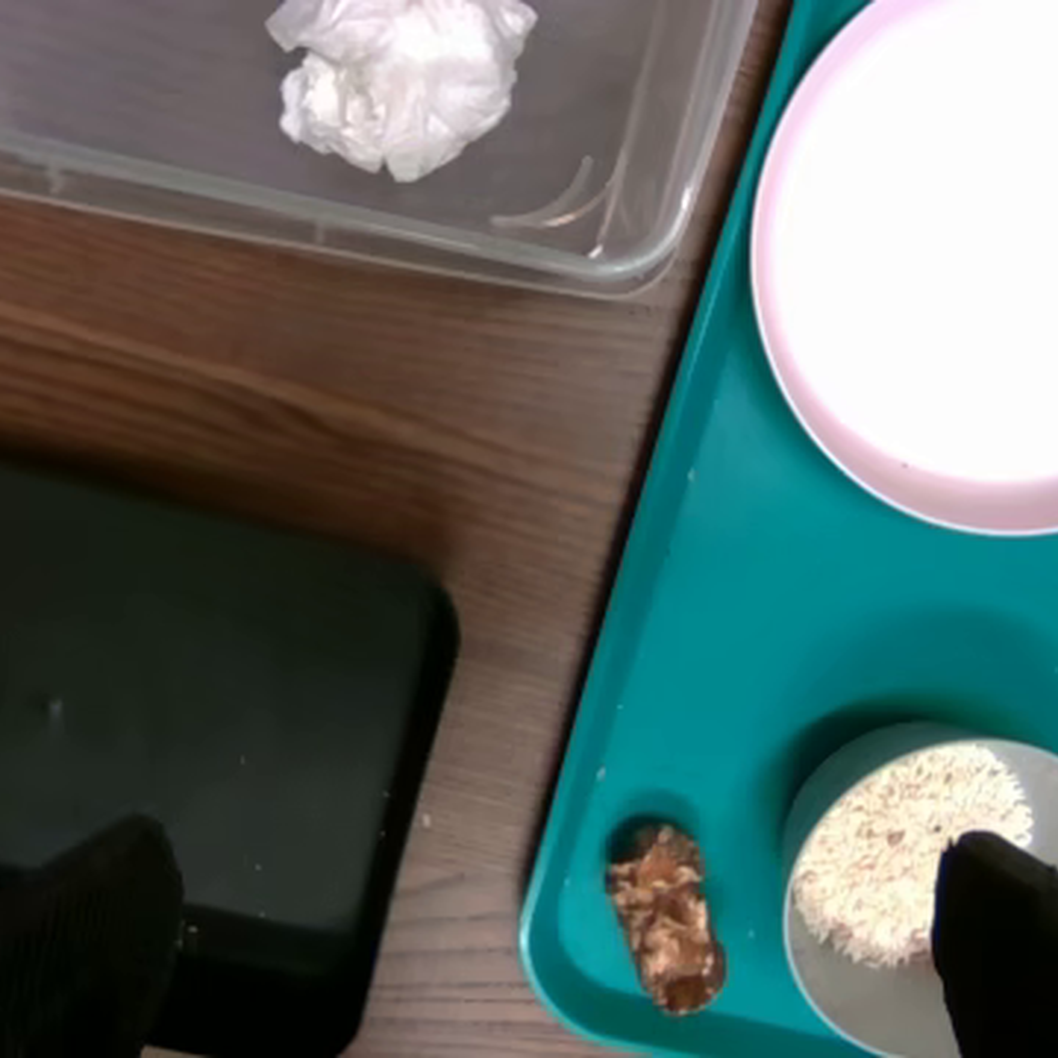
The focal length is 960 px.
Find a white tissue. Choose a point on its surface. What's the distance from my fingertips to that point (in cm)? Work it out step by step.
Where the fingertips would meet: at (550, 870), depth ≈ 9.5 cm
White tissue: at (398, 89), depth ≈ 27.3 cm
Forward = object depth − fingertip depth = 27.3 − 9.5 = 17.8 cm
Right of the fingertips ≈ -4.6 cm
Down from the fingertips ≈ -16.1 cm
Total distance = √(forward² + right² + down²) = √(17.8² + (-4.6)² + (-16.1)²) = 24.4 cm
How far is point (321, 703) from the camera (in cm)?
34.4
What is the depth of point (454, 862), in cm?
35.9
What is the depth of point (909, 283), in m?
0.323
